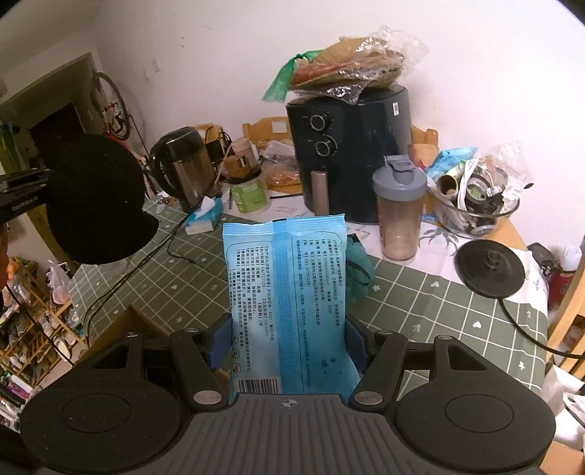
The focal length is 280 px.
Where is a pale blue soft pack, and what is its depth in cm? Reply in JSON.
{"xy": [285, 266], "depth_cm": 13.7}
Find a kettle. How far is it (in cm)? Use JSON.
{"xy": [181, 167], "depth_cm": 72.1}
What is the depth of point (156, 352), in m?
0.088
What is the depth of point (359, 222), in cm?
56.9
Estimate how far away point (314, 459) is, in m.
0.040
